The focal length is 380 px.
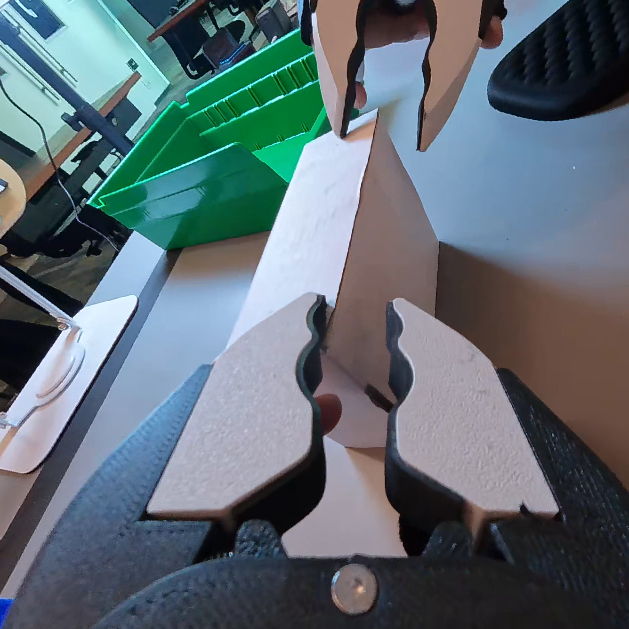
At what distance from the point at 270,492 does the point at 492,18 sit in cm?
24.6

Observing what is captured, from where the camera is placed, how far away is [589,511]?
0.06 meters

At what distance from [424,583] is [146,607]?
0.04 meters

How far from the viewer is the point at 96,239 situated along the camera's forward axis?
2308 mm

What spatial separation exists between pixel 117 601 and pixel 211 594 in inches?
0.56

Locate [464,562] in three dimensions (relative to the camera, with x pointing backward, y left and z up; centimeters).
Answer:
(-4.9, -2.1, -3.5)

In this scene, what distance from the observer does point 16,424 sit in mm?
484

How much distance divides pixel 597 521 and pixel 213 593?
5.9cm

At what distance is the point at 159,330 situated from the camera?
44.3 centimetres

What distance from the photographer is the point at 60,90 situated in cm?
71.9

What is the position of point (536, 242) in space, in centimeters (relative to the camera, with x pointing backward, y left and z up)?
(-22.9, -14.4, 4.6)

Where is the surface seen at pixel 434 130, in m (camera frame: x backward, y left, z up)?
(-0.203, -0.067, 0.099)

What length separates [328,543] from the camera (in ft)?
0.65

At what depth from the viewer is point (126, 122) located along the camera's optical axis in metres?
2.03

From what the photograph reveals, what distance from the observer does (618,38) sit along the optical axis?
26.3 cm

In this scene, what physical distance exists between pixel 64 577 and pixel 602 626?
2.85 inches

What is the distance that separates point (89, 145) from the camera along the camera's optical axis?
232.9 centimetres

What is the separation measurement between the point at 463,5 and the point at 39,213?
6.348ft
